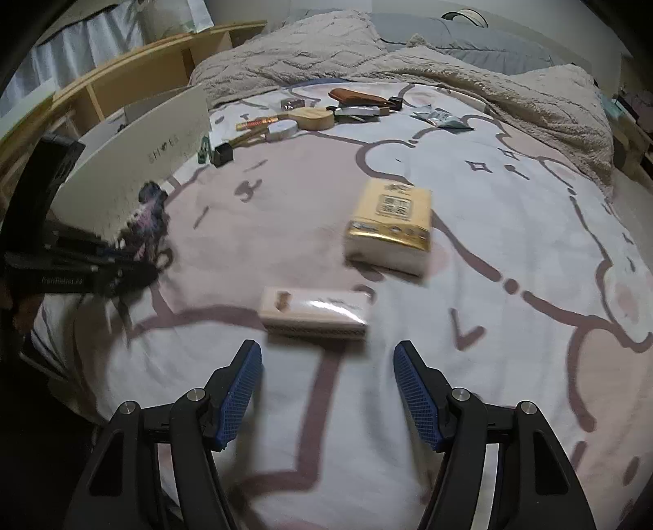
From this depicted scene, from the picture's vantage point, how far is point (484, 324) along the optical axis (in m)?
0.13

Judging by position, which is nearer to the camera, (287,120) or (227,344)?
(227,344)

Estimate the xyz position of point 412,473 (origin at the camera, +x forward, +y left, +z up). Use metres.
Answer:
(0.087, -0.039, -0.090)

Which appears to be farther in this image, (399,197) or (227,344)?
(399,197)

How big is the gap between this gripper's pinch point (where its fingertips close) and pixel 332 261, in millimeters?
64

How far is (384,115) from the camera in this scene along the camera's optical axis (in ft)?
1.12

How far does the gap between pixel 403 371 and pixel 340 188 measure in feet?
0.58

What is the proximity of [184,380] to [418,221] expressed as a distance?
175 mm

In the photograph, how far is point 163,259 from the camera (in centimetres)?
19.0

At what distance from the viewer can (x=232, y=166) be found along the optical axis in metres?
0.29

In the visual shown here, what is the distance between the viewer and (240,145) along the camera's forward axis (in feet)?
1.10

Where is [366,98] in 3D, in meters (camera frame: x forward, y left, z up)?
(0.318, -0.059, 0.287)

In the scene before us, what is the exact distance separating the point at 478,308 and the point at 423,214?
0.07m

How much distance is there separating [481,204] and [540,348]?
0.14 metres

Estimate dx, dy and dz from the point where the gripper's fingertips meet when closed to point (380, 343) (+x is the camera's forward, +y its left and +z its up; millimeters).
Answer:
(1, -26, 3)

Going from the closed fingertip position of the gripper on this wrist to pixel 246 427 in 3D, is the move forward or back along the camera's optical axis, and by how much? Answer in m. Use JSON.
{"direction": "back", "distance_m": 0.023}

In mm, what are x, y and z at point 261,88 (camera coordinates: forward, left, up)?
(515, 179, 517)

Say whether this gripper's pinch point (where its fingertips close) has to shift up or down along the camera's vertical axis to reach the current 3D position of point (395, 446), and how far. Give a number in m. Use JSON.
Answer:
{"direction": "down", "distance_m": 0.041}

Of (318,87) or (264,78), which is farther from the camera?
(264,78)

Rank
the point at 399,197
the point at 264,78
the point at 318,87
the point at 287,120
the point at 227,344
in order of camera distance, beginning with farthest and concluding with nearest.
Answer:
the point at 264,78 > the point at 318,87 > the point at 287,120 > the point at 399,197 > the point at 227,344

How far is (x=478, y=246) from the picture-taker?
0.549 feet

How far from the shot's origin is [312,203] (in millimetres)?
214

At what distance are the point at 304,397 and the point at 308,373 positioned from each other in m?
0.01

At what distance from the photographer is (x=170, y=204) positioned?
0.25 m

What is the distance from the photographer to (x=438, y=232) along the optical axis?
180 millimetres

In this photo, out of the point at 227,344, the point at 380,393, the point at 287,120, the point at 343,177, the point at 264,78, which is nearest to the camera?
the point at 380,393

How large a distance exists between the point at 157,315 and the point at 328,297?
0.13 metres
